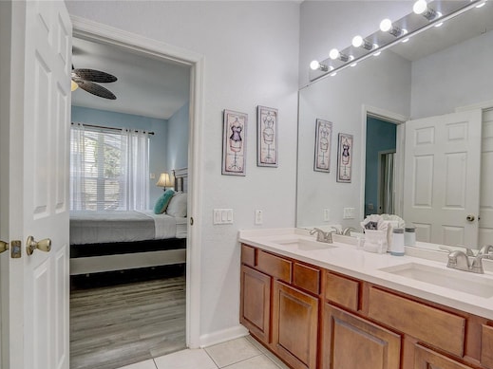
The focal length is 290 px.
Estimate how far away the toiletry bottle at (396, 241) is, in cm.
170.1
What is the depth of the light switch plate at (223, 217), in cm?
222.9
